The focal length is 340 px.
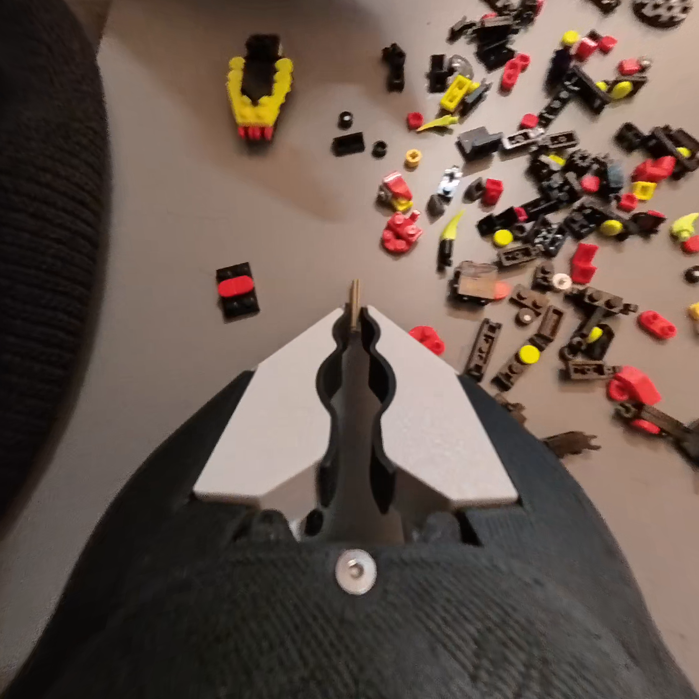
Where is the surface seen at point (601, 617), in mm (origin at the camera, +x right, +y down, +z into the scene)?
(36, 38, 49)

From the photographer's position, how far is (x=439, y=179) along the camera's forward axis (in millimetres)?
171

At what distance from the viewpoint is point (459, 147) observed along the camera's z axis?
0.570ft

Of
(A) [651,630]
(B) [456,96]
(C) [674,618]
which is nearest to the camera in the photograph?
(A) [651,630]

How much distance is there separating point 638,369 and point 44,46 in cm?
30.0

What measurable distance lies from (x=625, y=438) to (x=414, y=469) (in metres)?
0.130

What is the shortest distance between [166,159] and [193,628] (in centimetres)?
20.3

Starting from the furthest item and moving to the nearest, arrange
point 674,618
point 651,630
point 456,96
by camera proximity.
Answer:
point 456,96, point 674,618, point 651,630

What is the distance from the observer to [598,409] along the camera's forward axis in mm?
146

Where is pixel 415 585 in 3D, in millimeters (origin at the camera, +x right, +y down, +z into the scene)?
(9, 34, 49)

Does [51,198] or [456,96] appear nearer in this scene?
[51,198]

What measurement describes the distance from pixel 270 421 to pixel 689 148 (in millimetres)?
236

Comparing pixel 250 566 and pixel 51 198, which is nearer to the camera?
pixel 250 566

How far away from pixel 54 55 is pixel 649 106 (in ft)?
0.987

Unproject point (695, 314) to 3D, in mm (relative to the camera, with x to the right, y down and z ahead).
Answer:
(159, -16, 150)

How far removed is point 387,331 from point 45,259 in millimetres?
142

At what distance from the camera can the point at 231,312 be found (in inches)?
6.16

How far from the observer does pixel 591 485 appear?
5.53 inches

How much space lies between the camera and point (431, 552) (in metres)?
0.053

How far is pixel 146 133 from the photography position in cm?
18.0

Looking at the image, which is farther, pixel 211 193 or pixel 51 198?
pixel 211 193

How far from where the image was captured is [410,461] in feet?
0.233

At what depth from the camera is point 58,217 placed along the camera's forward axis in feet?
0.470
